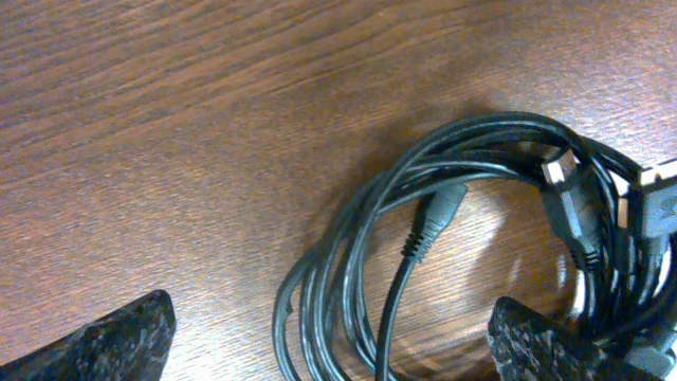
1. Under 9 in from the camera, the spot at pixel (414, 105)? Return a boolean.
True
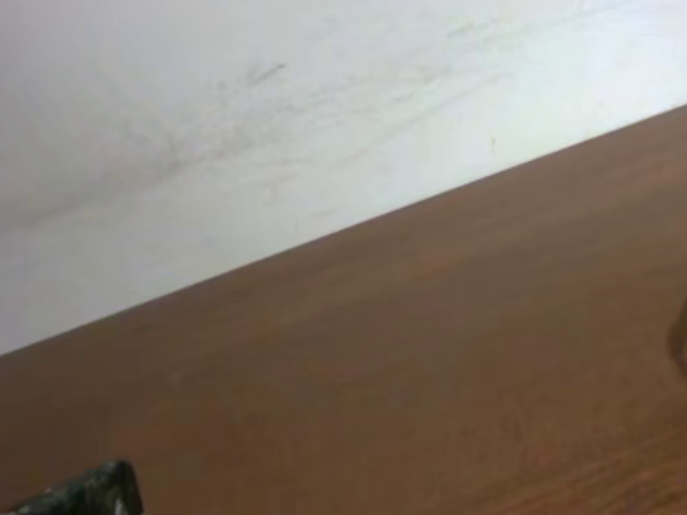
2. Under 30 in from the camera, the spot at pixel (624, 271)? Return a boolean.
True
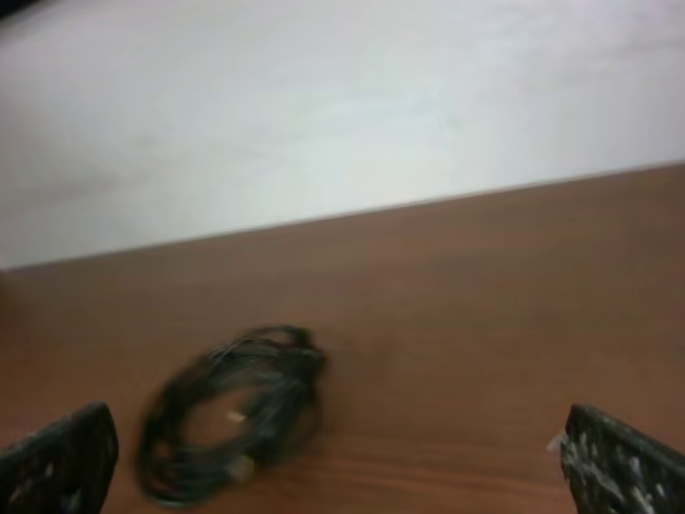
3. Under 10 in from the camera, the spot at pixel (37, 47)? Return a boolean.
False
